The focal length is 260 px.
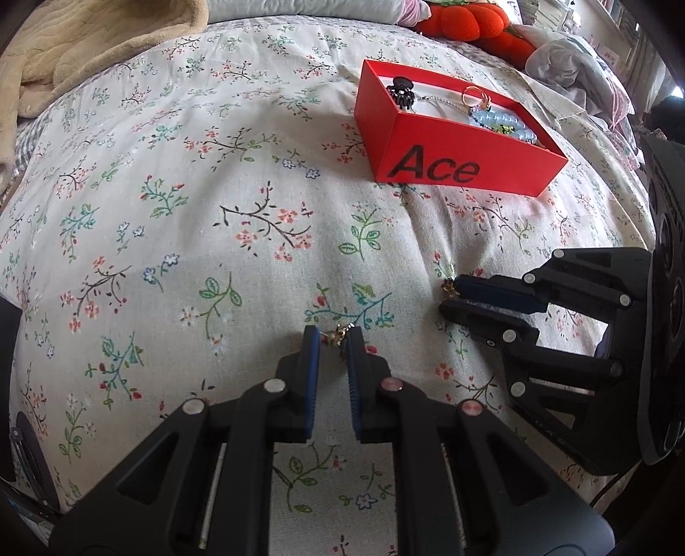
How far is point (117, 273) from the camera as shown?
4.58 inches

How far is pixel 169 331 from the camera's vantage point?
0.110 m

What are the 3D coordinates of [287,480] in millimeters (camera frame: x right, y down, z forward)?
(-19, 90, 85)

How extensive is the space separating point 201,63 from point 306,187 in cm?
30.8

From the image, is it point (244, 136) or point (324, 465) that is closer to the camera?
point (324, 465)

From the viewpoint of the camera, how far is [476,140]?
138 mm

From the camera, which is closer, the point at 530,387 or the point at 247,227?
the point at 530,387

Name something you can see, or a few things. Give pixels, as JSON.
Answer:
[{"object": "pale blue bead bracelet", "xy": [505, 124]}, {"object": "orange plush toy", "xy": [466, 25]}, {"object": "small gold earring", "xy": [341, 336]}, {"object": "beige blanket", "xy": [77, 56]}, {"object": "gold ring", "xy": [473, 94]}]

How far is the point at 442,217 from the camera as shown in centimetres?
16.4

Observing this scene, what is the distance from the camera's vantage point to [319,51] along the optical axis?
284 millimetres

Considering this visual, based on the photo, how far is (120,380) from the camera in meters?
0.092

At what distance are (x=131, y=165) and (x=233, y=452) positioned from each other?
0.723 feet

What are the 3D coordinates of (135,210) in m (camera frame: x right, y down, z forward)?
(-0.133, -0.040, 0.141)

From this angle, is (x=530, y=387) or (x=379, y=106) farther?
(x=379, y=106)

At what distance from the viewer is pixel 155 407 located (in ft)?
0.296

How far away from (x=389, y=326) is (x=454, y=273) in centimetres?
5.6

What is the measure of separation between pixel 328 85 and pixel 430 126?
0.556ft

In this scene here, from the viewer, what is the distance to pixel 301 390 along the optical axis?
0.235 ft
